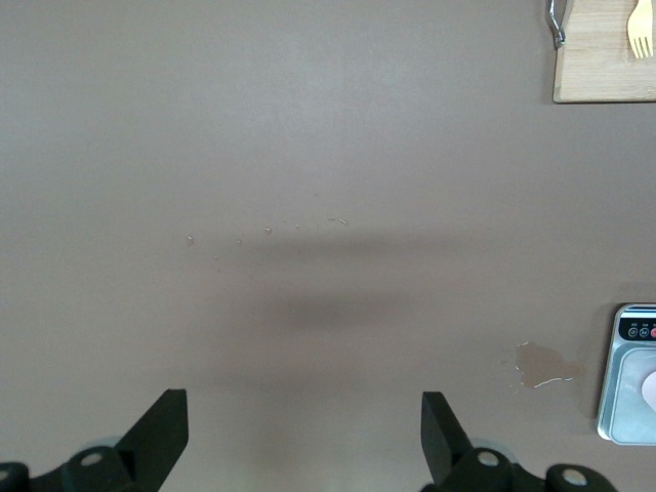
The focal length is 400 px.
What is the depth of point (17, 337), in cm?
55.4
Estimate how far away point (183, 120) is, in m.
0.481
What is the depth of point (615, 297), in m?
0.529
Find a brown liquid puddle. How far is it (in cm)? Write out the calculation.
Pixel: (540, 364)
Edges: (516, 364), (582, 364)
Size in the image = 582 - 516 = 66 px
True size: about 9.4 cm
Depth = focal length * true size / size in the image = 400 * 9.4 / 66 = 57.0 cm
